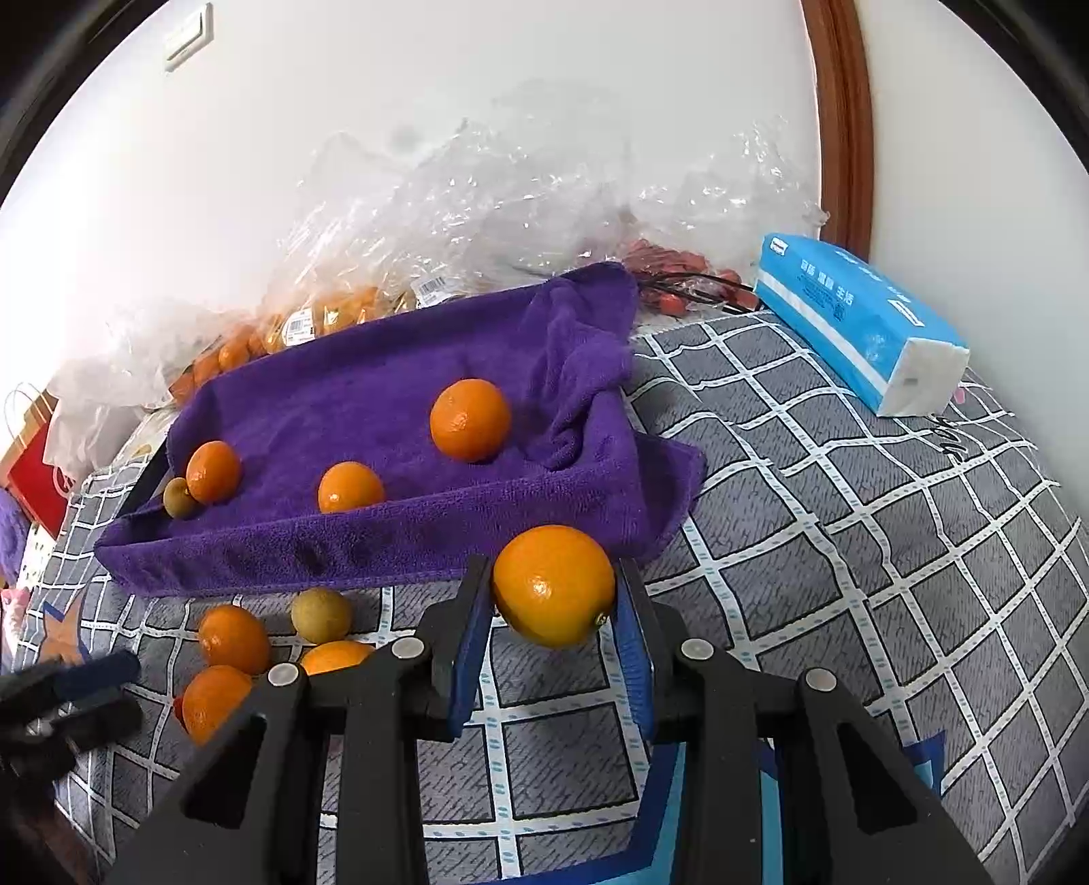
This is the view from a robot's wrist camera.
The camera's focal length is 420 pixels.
**Using a camera frame where z increases straight out from the lens, is the z value of the orange @ (553, 582) smaller than that of the blue tissue pack?**
yes

**Would nudging the blue tissue pack leftward in the camera's view give it more room from the orange @ (553, 582)?**
no

**Would it be wrong to say the blue tissue pack is in the right half of the picture?**
no

**If someone accidentally deleted half the image and the part of the towel @ (353, 395) survived, which half went, right or left?**
right

**After swapping the orange @ (553, 582) with the small fruit @ (319, 613), is the orange @ (553, 582) on the right or left side of the small fruit @ (319, 613), as seen by the camera?**
left

**Sorting objects by depth in ascending order, with depth measured from the camera, which comes last, the blue tissue pack or the orange @ (553, 582)?**
the blue tissue pack

